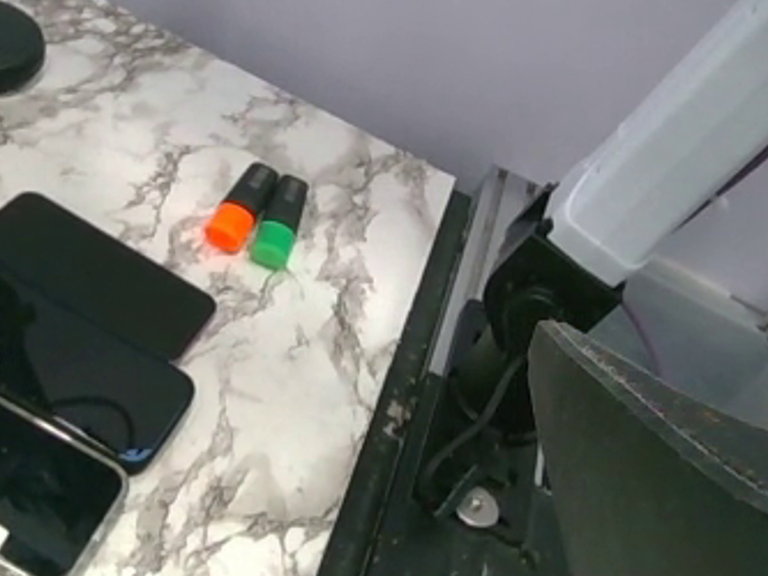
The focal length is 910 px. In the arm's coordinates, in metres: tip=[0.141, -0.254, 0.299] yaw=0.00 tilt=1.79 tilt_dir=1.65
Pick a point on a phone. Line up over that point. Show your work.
Phone: pixel (104, 282)
Spot straight below the gripper: below the picture
Offset right in the picture ≈ -0.018 m
Offset up in the picture ≈ 0.312 m
Picture right, in the arm's axes = (cos(yaw), sin(yaw)) = (cos(0.00), sin(0.00)) = (1.000, 0.000)
Picture up, in the arm's axes = (-sin(yaw), cos(yaw)) = (0.000, 1.000)
Move = offset right × picture right + offset up × picture up = -0.018 × (1.000, 0.000) + 0.312 × (0.000, 1.000) = (-0.018, 0.312) m
New position = tip + move = (0.141, -0.254) + (-0.018, 0.312) = (0.123, 0.058) m
Length of the move = √((-0.018)² + 0.312²) = 0.313 m
Lined up already (within 0.02 m)? 0.313 ≥ 0.02, so no
